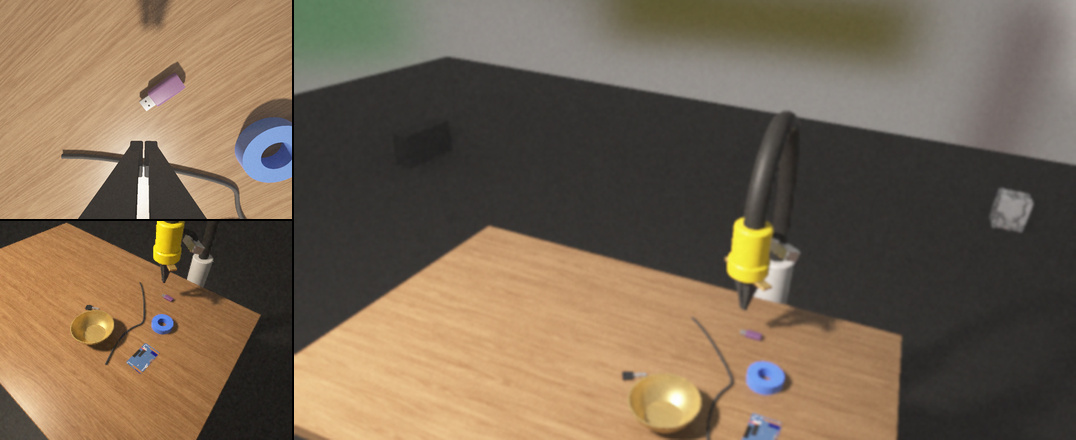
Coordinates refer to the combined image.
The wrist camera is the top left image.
Looking through the camera, the plug at <162, 91> is about 17.4 cm away.
The distance from the camera to the surface at <28, 144> is 20.9 cm.
The nearer to the camera, of the surface at <35, 47> and the surface at <39, 153>, is the surface at <35, 47>.
A string stretched from the plug at <162, 91> to the surface at <44, 91> would measure 11.6 cm.
